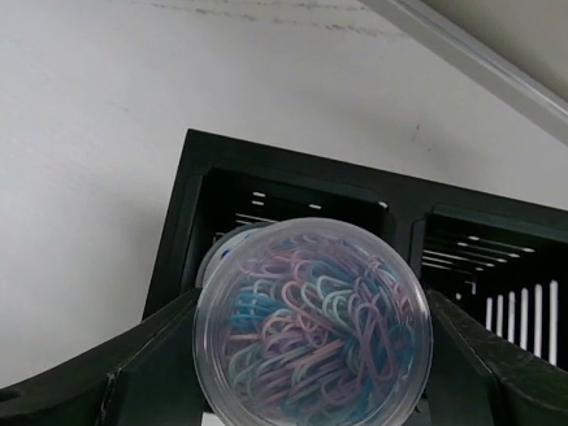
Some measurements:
Can you see whether pixel (437, 103) or pixel (341, 257) is farther from the camera?
pixel (437, 103)
Measure how far pixel (437, 103) and pixel (31, 85) are from each other. I need it in millimetres. Just the number.
278
Please determine how far apart pixel (64, 237) and pixel (345, 72) are. I need it in millimetres. Just the number.
220
Depth to pixel (345, 72), please. I need it in millimetres. Just the number.
376
what depth is pixel (31, 85) at
I need it in millimetres. Just the number.
349
is pixel (356, 246) more distant from the lens than pixel (64, 237)
no
